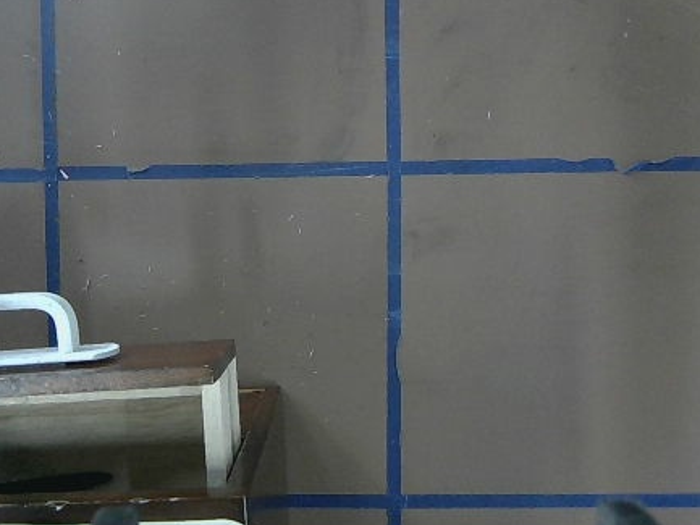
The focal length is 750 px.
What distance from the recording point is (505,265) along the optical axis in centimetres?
53.8

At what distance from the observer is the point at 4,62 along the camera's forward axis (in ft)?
1.695

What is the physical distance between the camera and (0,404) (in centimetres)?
40.5

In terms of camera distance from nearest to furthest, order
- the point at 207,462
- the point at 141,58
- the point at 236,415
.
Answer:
the point at 207,462
the point at 236,415
the point at 141,58

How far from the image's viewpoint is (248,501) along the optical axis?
337 mm

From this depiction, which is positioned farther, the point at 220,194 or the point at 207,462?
the point at 220,194

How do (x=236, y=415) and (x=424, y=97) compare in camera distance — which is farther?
(x=424, y=97)

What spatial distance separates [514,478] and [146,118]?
0.368m

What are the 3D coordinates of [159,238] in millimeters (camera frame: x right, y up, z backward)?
(-136, 17, -529)

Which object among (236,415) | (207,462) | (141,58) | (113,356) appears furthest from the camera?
(141,58)

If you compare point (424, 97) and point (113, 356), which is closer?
point (113, 356)

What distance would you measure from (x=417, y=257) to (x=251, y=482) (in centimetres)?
23.1

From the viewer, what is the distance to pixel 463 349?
21.31 inches

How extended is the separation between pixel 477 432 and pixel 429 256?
131mm

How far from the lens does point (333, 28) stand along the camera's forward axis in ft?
1.716

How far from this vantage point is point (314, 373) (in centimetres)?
53.9

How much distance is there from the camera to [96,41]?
1.699 ft

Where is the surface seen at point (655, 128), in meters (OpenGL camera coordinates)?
(0.212, 0.094, -0.535)

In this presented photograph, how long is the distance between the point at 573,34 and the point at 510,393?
25.5 cm

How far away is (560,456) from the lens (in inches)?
21.60

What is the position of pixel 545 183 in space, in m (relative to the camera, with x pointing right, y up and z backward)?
(0.137, 0.056, -0.535)

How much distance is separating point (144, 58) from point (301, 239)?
6.65 inches
